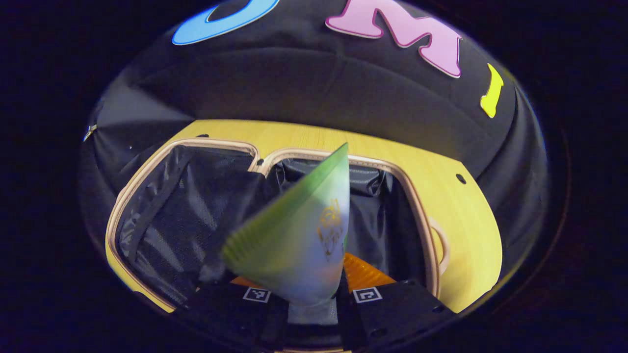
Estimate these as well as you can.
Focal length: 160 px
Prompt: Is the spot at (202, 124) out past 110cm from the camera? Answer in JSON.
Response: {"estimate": false}

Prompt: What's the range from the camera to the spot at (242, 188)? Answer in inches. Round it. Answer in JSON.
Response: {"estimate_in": 8}

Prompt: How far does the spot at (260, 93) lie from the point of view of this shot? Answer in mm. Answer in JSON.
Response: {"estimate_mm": 331}

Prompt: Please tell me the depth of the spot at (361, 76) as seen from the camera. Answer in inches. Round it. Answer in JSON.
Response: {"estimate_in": 11}

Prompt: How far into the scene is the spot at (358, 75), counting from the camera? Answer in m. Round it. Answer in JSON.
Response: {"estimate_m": 0.27}

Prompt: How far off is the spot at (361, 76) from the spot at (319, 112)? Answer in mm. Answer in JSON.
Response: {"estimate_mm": 159}

